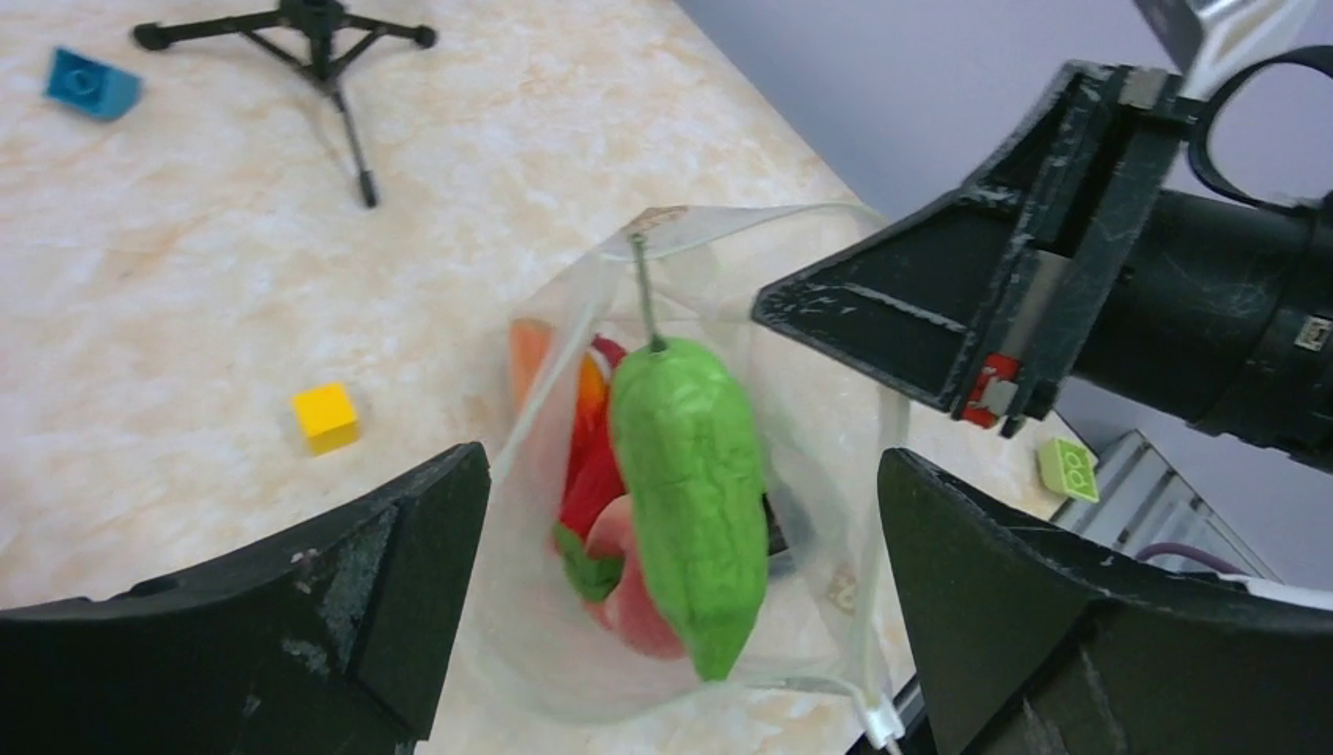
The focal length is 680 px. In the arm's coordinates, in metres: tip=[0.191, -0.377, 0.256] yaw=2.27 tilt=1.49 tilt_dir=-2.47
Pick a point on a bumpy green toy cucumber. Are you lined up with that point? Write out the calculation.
Bumpy green toy cucumber: pixel (692, 472)
Going straight down, the gripper lands at: (510, 680)
Gap right in the image ≈ 0.018 m
Gap up in the image ≈ 0.018 m
Image right, in the arm's axes = (cos(yaw), sin(yaw)) = (cos(2.27), sin(2.27)) = (-0.644, 0.765)
Image up, in the arm's axes = (-sin(yaw), cos(yaw)) = (-0.765, -0.644)
Move = gap right * image right + gap up * image up = 0.018 * (-0.644, 0.765) + 0.018 * (-0.765, -0.644) = (-0.025, 0.002) m
Target = tip + move = (0.191, -0.377) + (-0.025, 0.002) = (0.166, -0.375) m
Distance to move = sqrt((-0.025)^2 + 0.002^2) = 0.025 m
Lined up (within 0.02 m)? 0.025 >= 0.02, so no
